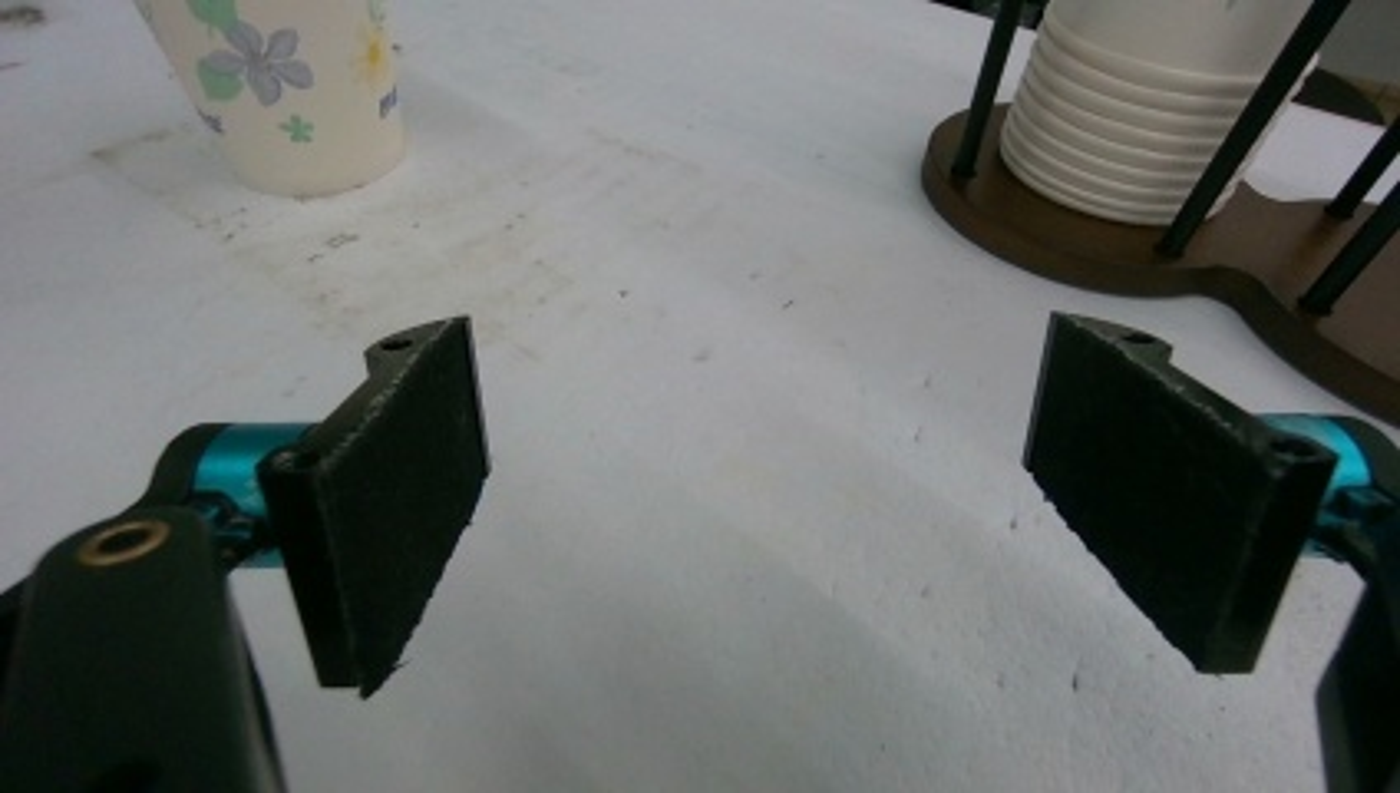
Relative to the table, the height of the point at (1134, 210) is 1.7 centimetres.
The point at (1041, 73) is 4.2 centimetres above the table.
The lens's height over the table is 12.0 centimetres.
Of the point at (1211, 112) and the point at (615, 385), the point at (1211, 112) is higher.
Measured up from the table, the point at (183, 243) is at 0.0 centimetres.
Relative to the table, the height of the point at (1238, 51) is 6.1 centimetres.
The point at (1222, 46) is 6.2 centimetres above the table.
